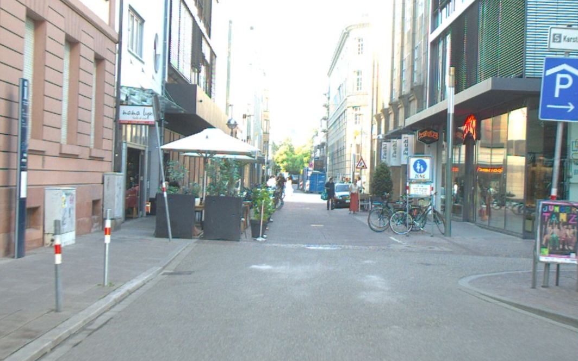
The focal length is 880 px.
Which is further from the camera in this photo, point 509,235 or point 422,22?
point 422,22

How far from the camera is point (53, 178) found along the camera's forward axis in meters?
17.1

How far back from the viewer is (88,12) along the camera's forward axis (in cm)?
1932

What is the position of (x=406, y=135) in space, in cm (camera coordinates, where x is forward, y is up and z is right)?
(4372, 213, 584)

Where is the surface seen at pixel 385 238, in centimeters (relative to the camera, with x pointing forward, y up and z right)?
(2410, -151, 264)

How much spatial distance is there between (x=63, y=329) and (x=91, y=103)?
12243 mm

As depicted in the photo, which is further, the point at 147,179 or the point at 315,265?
the point at 147,179

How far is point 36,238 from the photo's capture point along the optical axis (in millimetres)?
15930

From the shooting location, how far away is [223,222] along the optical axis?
20.6 metres

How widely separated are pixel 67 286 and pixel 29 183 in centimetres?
451

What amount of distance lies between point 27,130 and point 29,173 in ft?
4.54

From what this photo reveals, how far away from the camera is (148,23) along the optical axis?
28.3m

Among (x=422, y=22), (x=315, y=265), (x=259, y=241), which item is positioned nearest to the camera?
(x=315, y=265)

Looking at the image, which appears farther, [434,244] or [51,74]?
[434,244]

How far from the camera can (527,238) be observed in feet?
80.0

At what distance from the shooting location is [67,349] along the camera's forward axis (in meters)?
7.93

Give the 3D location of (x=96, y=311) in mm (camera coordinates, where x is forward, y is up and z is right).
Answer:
(9816, -1399, -2158)

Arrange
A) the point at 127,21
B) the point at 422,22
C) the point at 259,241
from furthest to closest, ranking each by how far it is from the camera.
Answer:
1. the point at 422,22
2. the point at 127,21
3. the point at 259,241

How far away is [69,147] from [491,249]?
10.1m

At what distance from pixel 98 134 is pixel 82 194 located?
285cm

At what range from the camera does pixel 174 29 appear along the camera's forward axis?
3294cm

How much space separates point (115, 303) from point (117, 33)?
13.3 meters

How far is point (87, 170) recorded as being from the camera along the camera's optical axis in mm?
20083
